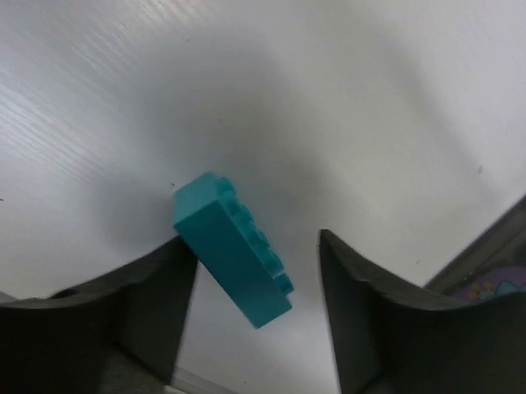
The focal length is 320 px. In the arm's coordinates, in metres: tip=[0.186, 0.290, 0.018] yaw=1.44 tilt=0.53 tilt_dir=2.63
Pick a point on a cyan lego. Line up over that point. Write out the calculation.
Cyan lego: pixel (212, 222)
Going straight down, the gripper lands at: (257, 236)
Error right in the image ≈ -0.020 m
Error up in the image ≈ 0.023 m
Image right, in the arm's axes = (cos(yaw), sin(yaw)) = (cos(1.44), sin(1.44)) = (0.130, 0.991)
Image up, in the arm's axes = (-sin(yaw), cos(yaw)) = (-0.991, 0.130)
Move = error right * image right + error up * image up = -0.020 * (0.130, 0.991) + 0.023 * (-0.991, 0.130) = (-0.025, -0.017) m
Target = tip + move = (0.186, 0.290) + (-0.025, -0.017) = (0.161, 0.273) m
Length of the move = sqrt((-0.025)^2 + (-0.017)^2) = 0.030 m
Already lined up (within 0.02 m)? 0.030 >= 0.02, so no
